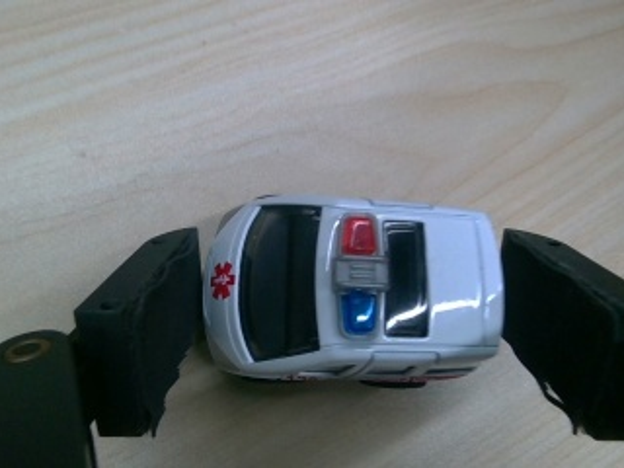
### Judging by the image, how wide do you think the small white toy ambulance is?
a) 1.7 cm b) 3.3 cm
b

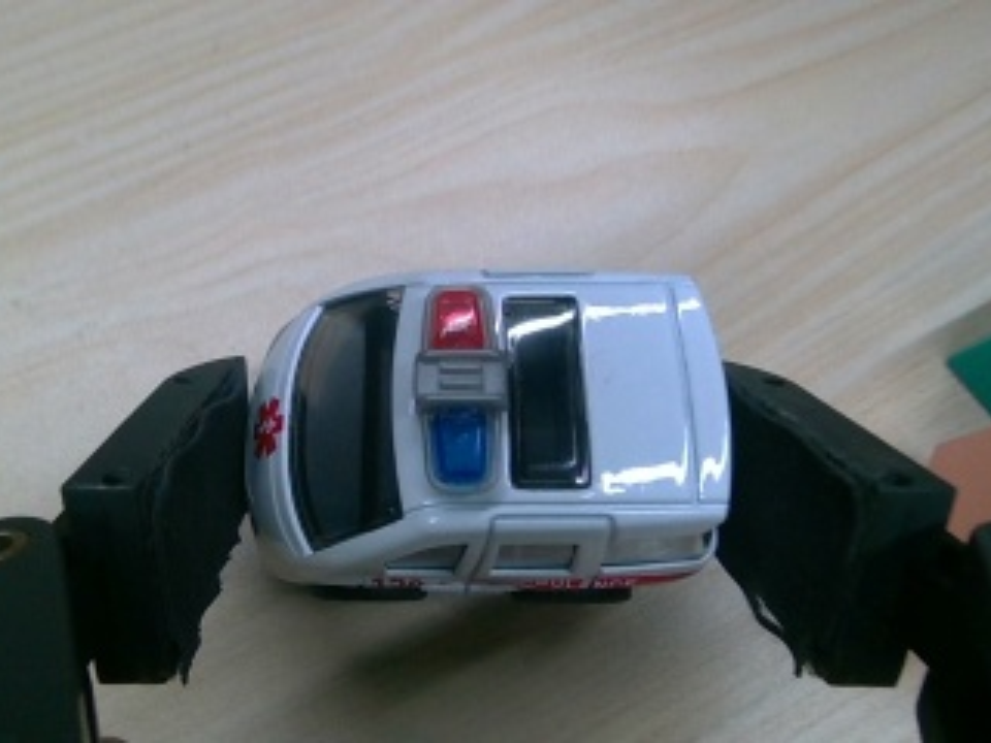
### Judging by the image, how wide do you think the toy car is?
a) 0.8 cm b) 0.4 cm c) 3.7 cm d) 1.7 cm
c

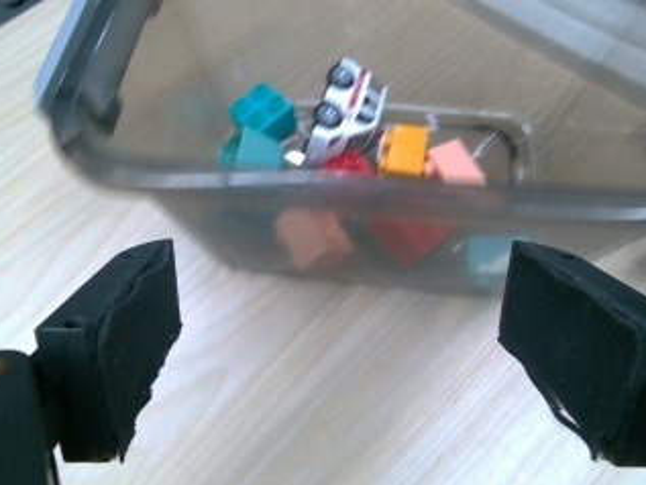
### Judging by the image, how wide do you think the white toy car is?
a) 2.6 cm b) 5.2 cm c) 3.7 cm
c

